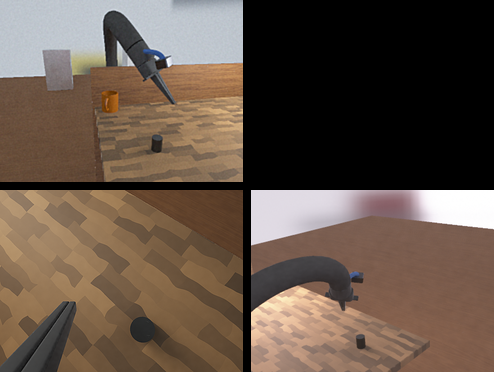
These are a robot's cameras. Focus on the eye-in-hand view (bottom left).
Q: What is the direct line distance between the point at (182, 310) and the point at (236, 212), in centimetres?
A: Somewhere around 105 centimetres.
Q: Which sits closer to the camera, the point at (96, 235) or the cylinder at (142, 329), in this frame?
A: That would be the cylinder at (142, 329).
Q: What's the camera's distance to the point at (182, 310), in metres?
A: That's 0.24 metres.
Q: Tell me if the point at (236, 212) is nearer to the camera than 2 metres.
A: Yes
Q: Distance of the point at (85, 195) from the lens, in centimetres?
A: Maybe 33 centimetres.
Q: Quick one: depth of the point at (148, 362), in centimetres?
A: Somewhere near 23 centimetres.
